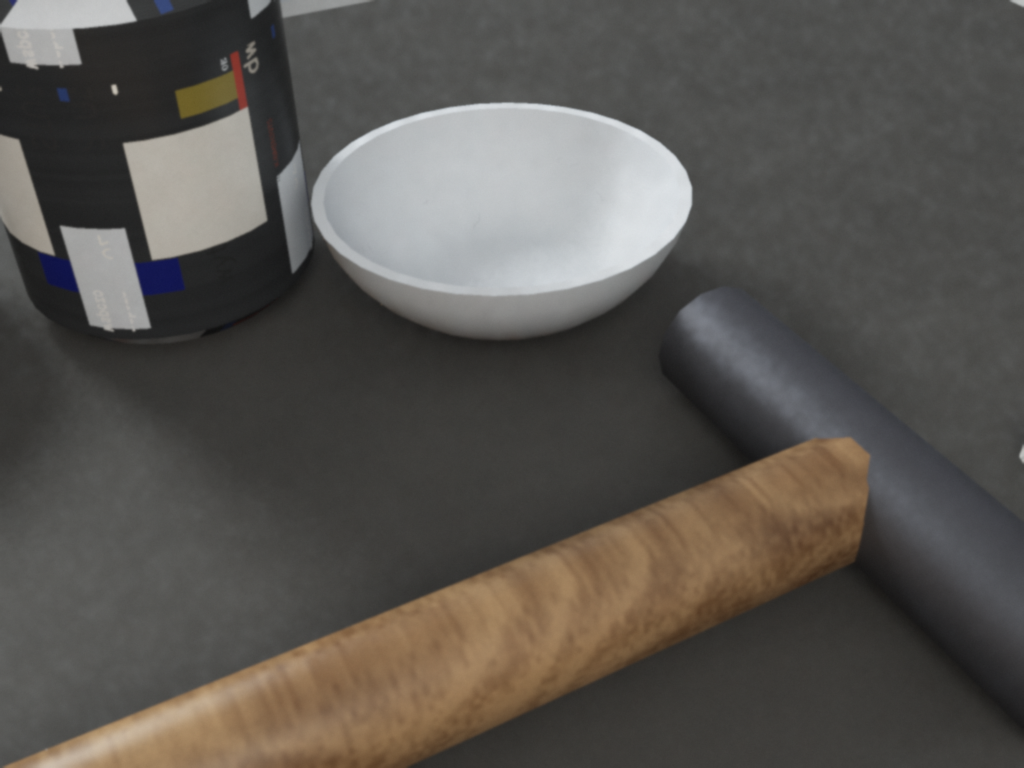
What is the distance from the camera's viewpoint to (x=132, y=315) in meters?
0.28

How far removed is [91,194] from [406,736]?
145mm

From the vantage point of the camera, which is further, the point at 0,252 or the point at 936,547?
the point at 0,252

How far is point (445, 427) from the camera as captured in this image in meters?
0.27

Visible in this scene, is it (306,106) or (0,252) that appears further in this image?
(306,106)

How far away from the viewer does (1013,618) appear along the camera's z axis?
192mm

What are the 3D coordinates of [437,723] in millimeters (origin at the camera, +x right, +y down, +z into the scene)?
(-12, 54, 186)

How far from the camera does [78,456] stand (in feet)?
0.86

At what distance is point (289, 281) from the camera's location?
30.0cm

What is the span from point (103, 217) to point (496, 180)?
112mm

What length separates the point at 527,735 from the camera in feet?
0.67

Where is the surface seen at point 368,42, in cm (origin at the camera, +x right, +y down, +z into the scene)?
(-5.3, -12.7, 43.6)

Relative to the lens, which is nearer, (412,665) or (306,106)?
(412,665)

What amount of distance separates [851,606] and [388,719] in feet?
0.31

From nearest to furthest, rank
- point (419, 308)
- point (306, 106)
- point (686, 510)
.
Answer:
point (686, 510)
point (419, 308)
point (306, 106)

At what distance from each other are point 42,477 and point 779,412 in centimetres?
15.8

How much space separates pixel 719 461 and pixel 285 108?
5.20 inches

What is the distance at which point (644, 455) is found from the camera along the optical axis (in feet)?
0.85

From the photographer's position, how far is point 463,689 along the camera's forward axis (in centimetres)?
18.7

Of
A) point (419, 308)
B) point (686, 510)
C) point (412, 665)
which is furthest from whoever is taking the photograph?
point (419, 308)

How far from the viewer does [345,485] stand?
0.25m

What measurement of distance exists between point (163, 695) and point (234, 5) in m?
0.14

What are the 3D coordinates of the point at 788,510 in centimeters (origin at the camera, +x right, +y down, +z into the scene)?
(5.0, 2.3, 21.1)
